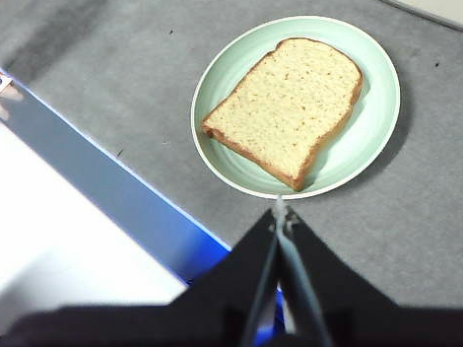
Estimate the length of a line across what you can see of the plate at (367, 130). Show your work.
Actual span ~ 19.6 cm
Opposite edges: (191, 107), (398, 107)
Span in pixels = 398 - 191 = 207 px
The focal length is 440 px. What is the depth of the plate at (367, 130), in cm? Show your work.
Distance from the camera = focal length * actual span / span in pixels = 440 * 19.6 / 207 = 41.7 cm
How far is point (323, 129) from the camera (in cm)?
39.5
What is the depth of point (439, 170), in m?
0.384
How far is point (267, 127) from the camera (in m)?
0.407
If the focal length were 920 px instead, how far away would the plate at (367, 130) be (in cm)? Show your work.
Distance from the camera = focal length * actual span / span in pixels = 920 * 19.6 / 207 = 87.1 cm
